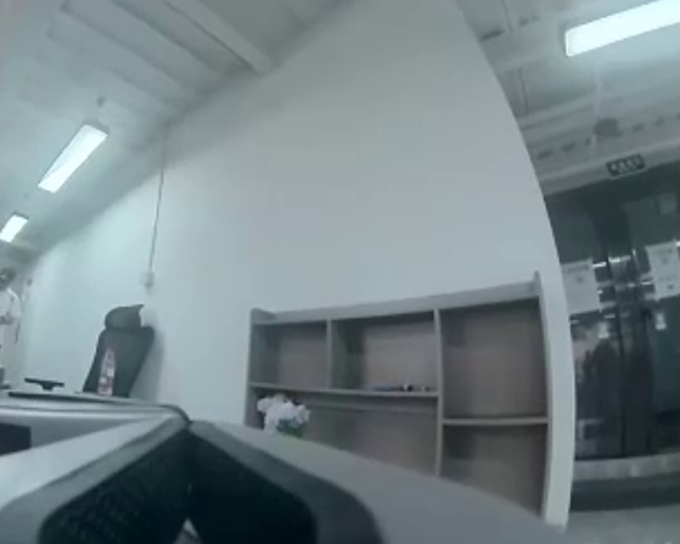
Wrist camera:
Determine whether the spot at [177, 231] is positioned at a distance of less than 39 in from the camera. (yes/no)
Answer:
No.
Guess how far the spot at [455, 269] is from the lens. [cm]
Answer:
Approx. 106.1 cm.
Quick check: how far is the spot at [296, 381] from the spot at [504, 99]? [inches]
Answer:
Approx. 46.3 in.
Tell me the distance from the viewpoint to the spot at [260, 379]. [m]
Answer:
Approx. 1.126 m.
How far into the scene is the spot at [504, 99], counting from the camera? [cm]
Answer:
Approx. 110.9 cm.
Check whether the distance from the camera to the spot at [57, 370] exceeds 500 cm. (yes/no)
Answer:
No.
